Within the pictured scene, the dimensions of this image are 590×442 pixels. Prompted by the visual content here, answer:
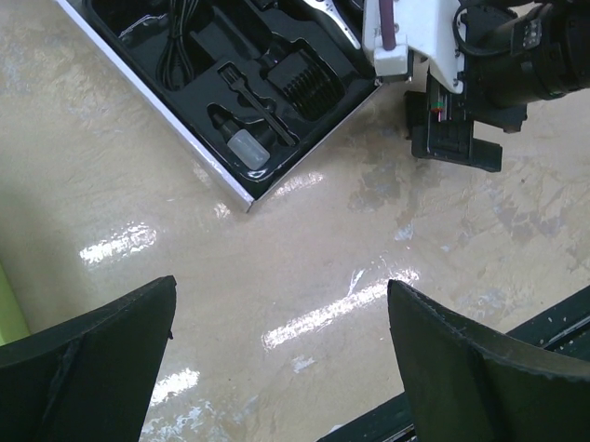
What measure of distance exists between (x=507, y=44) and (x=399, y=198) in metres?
0.166

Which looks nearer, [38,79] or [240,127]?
[240,127]

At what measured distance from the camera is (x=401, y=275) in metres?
0.356

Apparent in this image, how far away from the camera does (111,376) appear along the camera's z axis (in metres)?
0.096

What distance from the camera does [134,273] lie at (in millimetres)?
309

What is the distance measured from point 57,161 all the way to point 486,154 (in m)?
0.358

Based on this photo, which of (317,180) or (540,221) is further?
(540,221)

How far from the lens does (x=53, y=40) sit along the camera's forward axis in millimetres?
314

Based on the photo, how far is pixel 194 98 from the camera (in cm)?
27.7

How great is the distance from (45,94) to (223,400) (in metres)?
0.304

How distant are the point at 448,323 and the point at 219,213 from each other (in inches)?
10.22

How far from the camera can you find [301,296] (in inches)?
13.17

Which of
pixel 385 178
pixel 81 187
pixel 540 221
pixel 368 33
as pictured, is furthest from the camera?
pixel 540 221

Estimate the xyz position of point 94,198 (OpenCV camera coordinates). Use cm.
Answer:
(-17.0, -1.9, 30.8)

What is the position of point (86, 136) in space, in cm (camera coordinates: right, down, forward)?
(-18.0, -7.3, 31.2)

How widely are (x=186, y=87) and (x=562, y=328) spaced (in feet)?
1.476

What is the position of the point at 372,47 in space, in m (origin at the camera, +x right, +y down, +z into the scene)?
(0.048, -0.106, 0.222)

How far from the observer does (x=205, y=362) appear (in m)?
0.313

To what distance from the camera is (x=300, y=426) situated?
0.323 meters

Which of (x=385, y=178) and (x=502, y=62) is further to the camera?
(x=385, y=178)

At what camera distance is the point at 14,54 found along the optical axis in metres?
0.307

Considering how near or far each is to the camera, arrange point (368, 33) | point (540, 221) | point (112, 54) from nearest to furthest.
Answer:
point (368, 33) → point (112, 54) → point (540, 221)

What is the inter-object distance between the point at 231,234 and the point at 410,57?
202 mm
